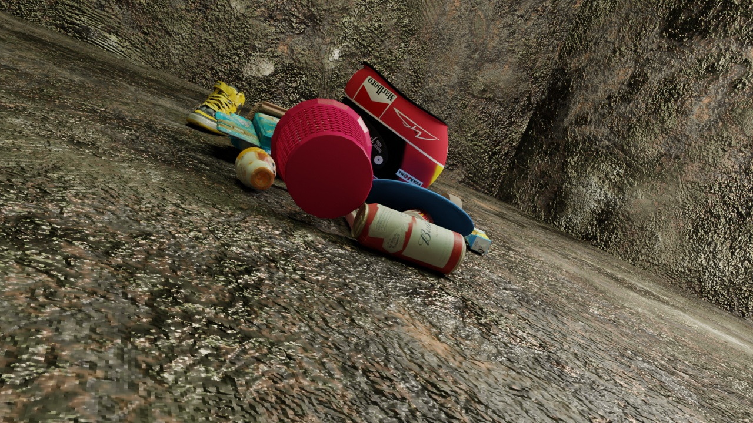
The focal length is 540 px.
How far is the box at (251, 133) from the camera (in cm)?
113.0
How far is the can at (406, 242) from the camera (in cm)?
81.8
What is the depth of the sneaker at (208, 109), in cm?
136.9
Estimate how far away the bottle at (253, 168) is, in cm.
87.2
